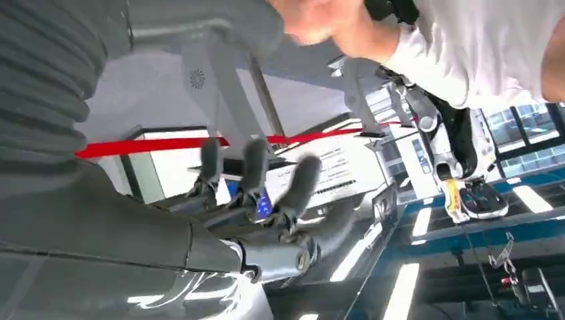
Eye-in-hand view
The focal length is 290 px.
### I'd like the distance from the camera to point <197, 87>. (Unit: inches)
51.6 inches.

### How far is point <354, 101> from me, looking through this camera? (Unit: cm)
311.3 centimetres.

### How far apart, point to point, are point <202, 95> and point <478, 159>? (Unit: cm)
142.2 centimetres.

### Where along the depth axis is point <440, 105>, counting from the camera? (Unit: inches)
59.5 inches.

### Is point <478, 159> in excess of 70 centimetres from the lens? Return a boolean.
True

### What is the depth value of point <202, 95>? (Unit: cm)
130.4 centimetres.

